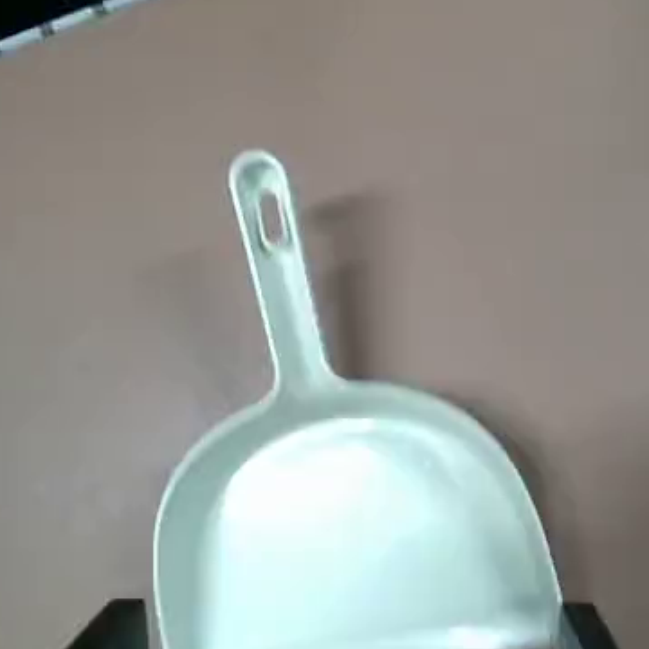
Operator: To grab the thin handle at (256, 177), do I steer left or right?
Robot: That's left.
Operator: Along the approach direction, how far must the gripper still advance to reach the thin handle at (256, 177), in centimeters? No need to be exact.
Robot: Still 22 cm.
